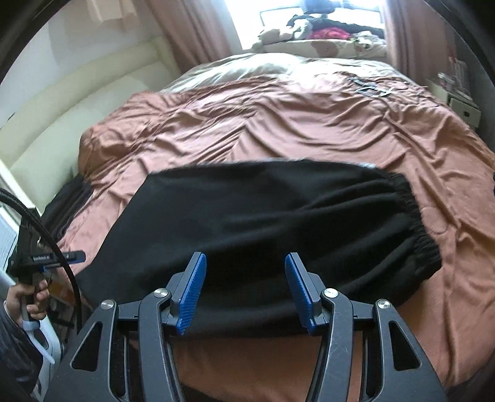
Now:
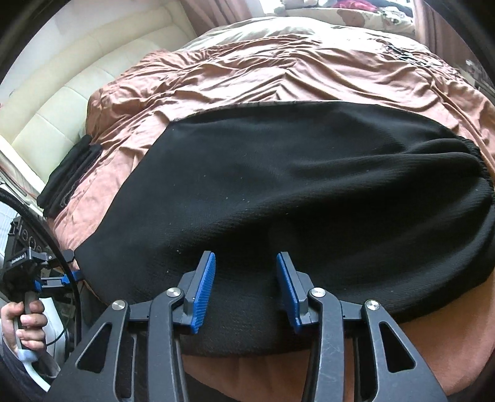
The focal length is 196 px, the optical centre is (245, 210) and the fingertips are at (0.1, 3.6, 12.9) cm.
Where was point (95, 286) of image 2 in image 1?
[92, 303]
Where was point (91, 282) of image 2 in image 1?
[90, 300]
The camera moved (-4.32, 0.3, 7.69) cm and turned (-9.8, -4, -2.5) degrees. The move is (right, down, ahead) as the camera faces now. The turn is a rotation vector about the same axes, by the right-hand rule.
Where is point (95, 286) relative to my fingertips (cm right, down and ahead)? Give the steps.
Match in image 1: (92, 303)
Lens distortion: too large to triangulate
Depth by eye: about 13.8 cm
Right of the camera: about -14.7 cm
Down from the camera: about 7.5 cm
From the fingertips = (right, down, depth) - fingertips = (-14.7, 7.5, 13.8) - (0.1, 3.6, 12.9) = (-14.8, 3.9, 0.9) cm
Would the fingertips close on that exact spot? no
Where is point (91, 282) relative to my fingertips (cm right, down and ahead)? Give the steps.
Match in image 1: (90, 300)
Lens distortion: too large to triangulate
Depth by eye: about 14.1 cm
Right of the camera: about -15.5 cm
Down from the camera: about 7.2 cm
From the fingertips = (right, down, depth) - fingertips = (-15.5, 7.2, 14.1) - (0.1, 3.6, 12.9) = (-15.6, 3.6, 1.2) cm
Would the fingertips close on that exact spot? no
